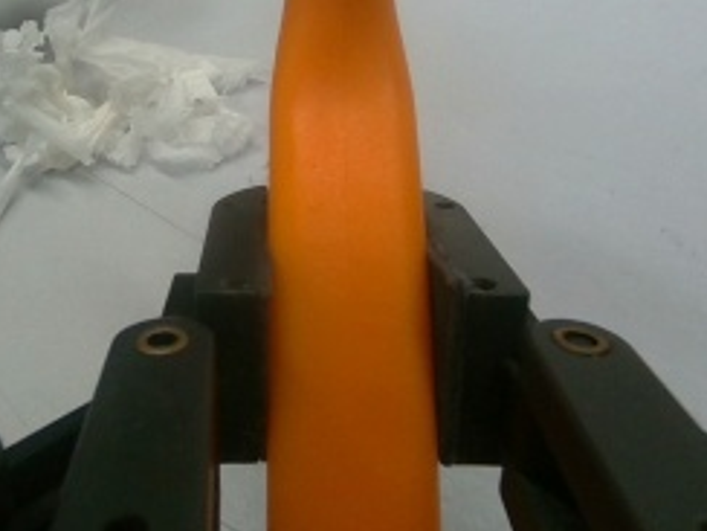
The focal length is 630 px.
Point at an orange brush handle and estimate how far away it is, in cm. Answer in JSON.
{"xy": [352, 413], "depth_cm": 7.8}
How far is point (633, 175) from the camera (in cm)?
22.6
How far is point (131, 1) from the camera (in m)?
0.444
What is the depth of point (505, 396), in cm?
7.8
